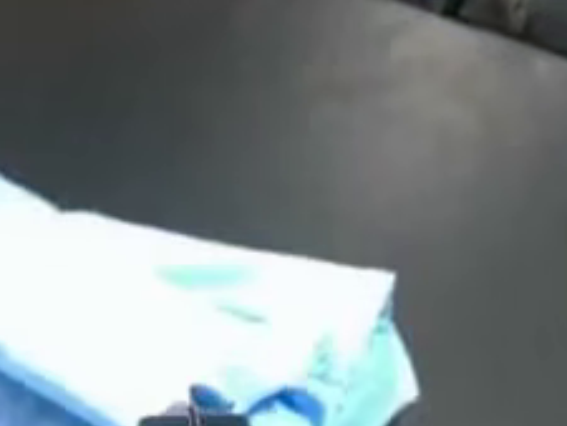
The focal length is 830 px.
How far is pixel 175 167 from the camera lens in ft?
1.218

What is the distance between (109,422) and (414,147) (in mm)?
244

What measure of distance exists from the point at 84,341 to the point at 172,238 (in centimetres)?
5.9

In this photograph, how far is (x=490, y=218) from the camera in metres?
0.409

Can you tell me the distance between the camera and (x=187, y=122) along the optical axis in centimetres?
39.9

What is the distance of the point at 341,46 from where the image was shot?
496 millimetres

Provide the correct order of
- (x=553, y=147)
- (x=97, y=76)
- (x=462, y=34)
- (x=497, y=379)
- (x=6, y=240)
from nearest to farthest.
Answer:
(x=6, y=240), (x=497, y=379), (x=97, y=76), (x=553, y=147), (x=462, y=34)

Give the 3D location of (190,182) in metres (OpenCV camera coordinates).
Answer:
(-0.042, -0.013, 0.365)

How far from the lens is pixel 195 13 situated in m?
0.480

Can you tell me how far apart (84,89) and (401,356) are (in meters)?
0.200

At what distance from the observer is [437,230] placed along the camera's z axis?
390 mm

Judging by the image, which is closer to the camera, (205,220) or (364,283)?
(364,283)

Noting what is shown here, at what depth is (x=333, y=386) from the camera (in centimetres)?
27.2

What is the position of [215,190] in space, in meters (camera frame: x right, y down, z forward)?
(-0.031, -0.010, 0.367)

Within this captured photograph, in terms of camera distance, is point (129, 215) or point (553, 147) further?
point (553, 147)

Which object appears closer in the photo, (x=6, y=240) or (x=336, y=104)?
(x=6, y=240)

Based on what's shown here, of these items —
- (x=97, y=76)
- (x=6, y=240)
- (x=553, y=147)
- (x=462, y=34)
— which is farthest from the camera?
(x=462, y=34)

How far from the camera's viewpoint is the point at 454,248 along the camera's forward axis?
0.384 m

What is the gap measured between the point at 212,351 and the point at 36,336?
0.188ft

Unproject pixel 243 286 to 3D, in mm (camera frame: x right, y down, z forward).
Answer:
(-15, 26, 291)

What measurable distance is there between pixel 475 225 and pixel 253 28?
0.175 meters

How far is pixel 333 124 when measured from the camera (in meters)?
0.432

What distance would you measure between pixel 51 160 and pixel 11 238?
7.9cm
